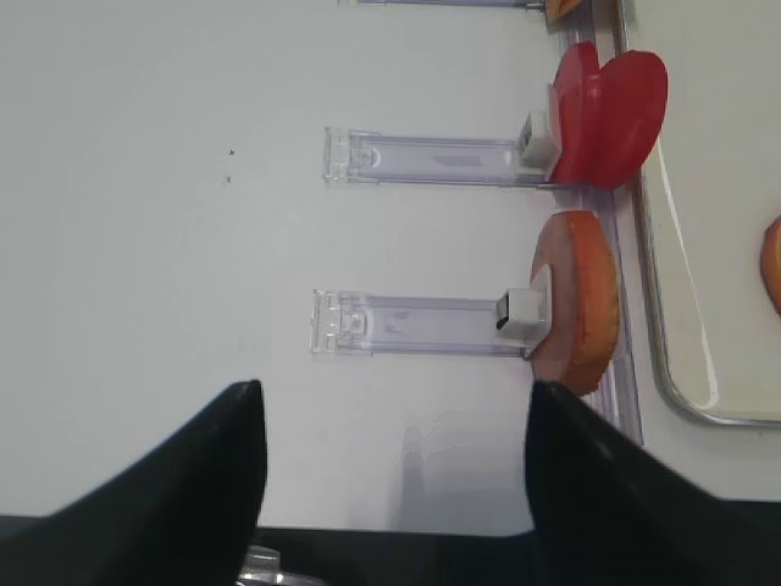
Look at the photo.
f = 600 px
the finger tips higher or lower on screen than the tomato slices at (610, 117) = lower
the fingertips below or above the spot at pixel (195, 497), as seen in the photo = above
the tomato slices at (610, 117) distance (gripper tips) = 277 millimetres
